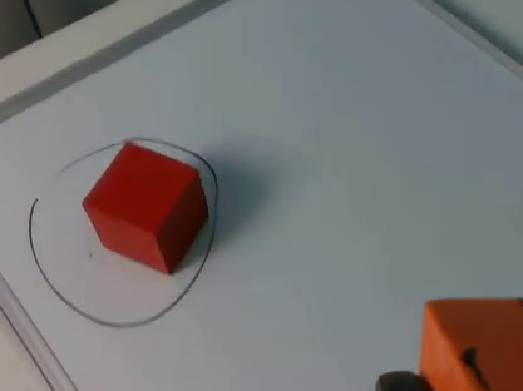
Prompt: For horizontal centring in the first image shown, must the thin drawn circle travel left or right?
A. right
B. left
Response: A. right

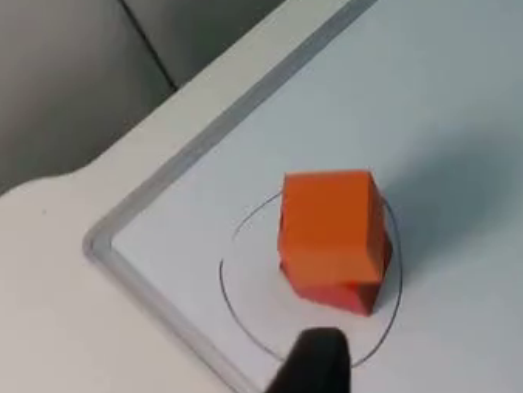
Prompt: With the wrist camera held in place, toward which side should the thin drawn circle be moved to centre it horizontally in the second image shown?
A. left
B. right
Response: A. left

